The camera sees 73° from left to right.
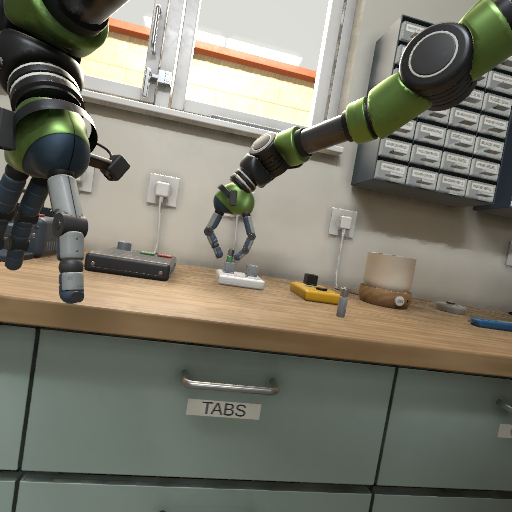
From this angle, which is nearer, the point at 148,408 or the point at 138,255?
the point at 148,408

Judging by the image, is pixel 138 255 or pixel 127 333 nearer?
pixel 127 333

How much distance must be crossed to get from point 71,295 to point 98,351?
196 millimetres

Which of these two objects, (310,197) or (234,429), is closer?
(234,429)

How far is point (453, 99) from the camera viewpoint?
1.834ft

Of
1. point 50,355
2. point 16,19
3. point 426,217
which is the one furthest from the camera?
point 426,217

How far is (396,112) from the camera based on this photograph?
0.57 meters

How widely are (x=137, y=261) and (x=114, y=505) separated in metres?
0.36

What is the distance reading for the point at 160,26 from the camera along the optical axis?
1025 mm

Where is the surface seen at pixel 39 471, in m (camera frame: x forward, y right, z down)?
(0.482, -0.301, 0.300)

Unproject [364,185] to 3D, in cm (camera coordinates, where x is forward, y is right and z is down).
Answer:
(104.9, 32.8, -21.3)

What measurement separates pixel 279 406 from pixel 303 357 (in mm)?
76

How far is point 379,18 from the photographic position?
1059 mm

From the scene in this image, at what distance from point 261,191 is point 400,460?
74.8 centimetres

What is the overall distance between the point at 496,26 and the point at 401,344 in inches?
17.97

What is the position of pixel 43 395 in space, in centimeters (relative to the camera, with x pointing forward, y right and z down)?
(43.0, -26.3, 17.3)

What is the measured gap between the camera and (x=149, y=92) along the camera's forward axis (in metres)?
1.03

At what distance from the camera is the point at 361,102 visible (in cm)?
60.3

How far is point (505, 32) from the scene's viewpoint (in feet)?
1.57

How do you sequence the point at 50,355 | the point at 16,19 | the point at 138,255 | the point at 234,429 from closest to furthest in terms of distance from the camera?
the point at 16,19 → the point at 50,355 → the point at 234,429 → the point at 138,255

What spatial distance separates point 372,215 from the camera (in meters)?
1.10

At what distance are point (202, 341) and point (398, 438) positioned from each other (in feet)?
1.11

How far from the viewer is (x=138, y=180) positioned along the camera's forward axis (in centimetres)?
97.9
